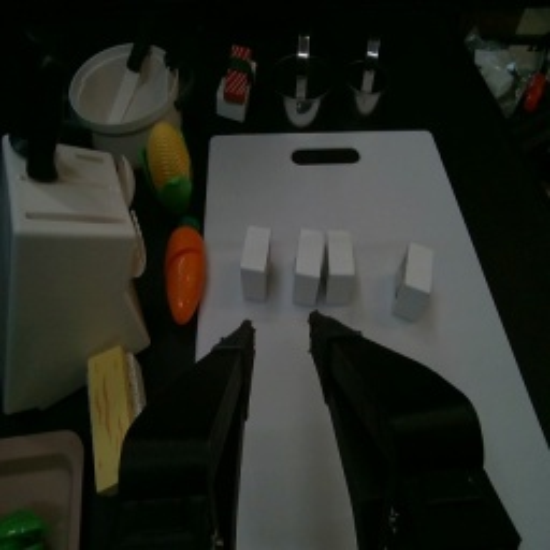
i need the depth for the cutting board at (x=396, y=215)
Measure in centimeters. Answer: 40.2
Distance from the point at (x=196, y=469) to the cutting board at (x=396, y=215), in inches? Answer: 14.9
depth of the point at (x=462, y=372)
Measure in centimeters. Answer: 31.8
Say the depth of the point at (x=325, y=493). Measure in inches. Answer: 10.8
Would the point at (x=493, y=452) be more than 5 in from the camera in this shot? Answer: Yes.
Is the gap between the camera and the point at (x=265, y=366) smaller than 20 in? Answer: Yes.
